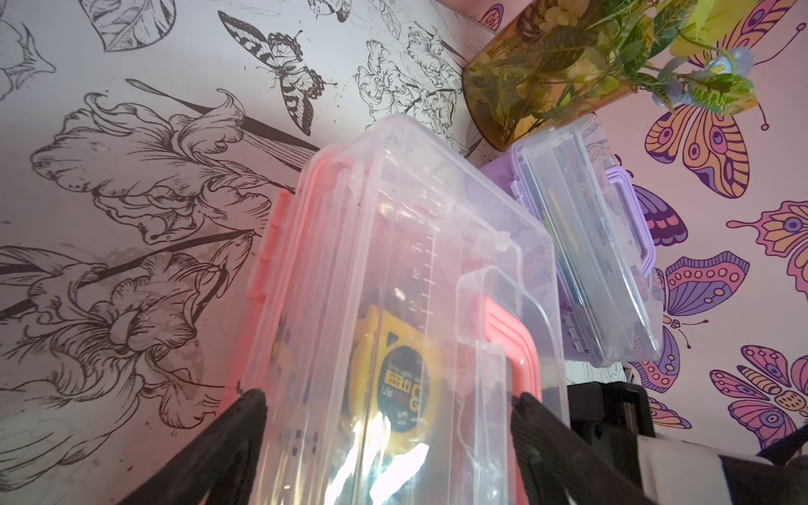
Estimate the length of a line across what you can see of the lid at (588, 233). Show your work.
Actual size ~ 24.5 cm
Endpoints: (551, 130), (635, 360)
Size in pixels = sqrt((635 - 551)**2 + (360 - 130)**2) = 245 px
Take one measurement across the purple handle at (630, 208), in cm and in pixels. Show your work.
Actual size ~ 12.0 cm
Endpoints: (614, 166), (653, 268)
Size in pixels = sqrt((653 - 614)**2 + (268 - 166)**2) = 109 px
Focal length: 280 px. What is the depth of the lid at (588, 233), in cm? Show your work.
Depth = focal length * actual size / size in pixels = 280 * 24.5 / 245 = 28.0 cm
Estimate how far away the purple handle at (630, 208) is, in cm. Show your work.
Depth = focal length * actual size / size in pixels = 280 * 12.0 / 109 = 30.8 cm
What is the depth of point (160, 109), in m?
0.168
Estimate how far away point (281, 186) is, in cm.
20.6
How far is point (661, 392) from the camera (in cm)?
58.8
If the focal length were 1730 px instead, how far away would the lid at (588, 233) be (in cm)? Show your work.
Depth = focal length * actual size / size in pixels = 1730 * 24.5 / 245 = 173.0 cm
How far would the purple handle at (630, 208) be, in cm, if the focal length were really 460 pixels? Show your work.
Depth = focal length * actual size / size in pixels = 460 * 12.0 / 109 = 50.6 cm
